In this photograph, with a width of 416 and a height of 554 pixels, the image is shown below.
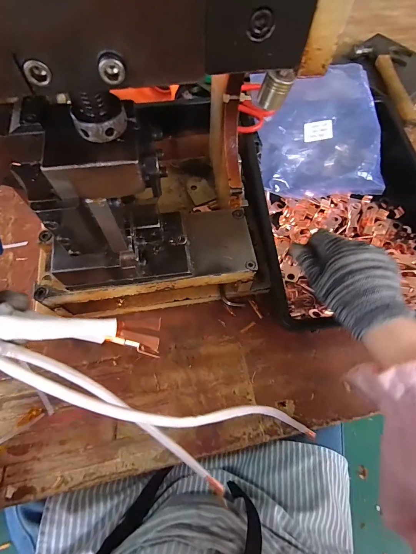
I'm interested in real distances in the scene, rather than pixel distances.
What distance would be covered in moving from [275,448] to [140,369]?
30.5 cm

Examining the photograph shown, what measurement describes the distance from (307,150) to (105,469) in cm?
53.6

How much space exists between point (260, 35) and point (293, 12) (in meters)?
0.016

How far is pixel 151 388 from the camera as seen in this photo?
35.5 cm

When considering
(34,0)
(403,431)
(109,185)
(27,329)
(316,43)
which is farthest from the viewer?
(403,431)

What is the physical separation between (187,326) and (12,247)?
27.4cm

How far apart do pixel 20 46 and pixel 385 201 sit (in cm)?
50.3

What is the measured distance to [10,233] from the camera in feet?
1.432

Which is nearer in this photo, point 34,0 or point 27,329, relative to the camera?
point 34,0

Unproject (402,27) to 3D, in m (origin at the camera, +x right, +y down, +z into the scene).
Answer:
(0.446, -0.573, 0.674)

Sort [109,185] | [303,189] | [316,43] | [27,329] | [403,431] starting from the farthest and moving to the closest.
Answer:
[303,189] > [403,431] > [27,329] > [109,185] > [316,43]

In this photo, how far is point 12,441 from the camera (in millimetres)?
327

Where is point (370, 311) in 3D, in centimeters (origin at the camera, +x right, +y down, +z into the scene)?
(14.1, 3.0, 25.6)

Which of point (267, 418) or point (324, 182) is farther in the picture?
point (324, 182)

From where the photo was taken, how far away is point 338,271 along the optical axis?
0.912 ft

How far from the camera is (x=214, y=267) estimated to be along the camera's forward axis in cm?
33.0

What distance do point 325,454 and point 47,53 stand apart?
597mm

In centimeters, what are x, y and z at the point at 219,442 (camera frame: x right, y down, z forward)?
(1.3, 18.8, 33.5)

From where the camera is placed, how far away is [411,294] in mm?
378

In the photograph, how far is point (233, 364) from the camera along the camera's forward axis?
36.9 cm

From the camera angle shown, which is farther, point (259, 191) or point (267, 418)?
point (259, 191)

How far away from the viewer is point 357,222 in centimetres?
44.3

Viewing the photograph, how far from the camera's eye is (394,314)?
0.824ft
